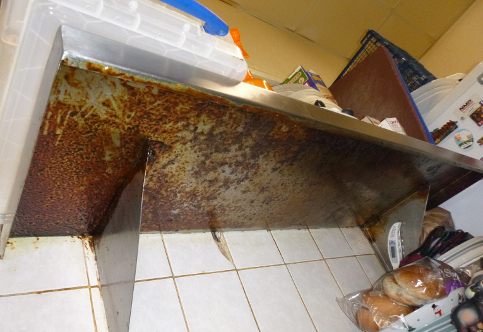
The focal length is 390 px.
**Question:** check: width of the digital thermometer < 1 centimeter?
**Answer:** No.

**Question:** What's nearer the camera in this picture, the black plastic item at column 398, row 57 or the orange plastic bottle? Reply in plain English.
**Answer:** The orange plastic bottle, I think.

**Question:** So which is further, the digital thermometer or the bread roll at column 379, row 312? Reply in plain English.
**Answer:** The digital thermometer is the more distant one.

